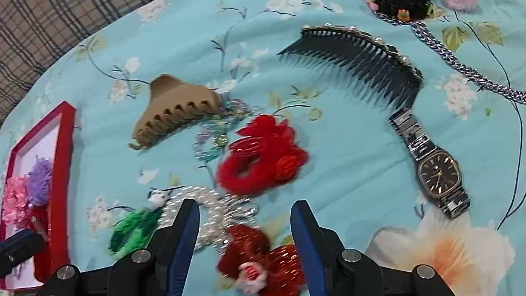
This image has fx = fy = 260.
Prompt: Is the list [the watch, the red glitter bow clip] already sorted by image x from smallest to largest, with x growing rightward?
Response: No

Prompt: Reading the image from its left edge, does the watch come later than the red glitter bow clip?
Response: Yes

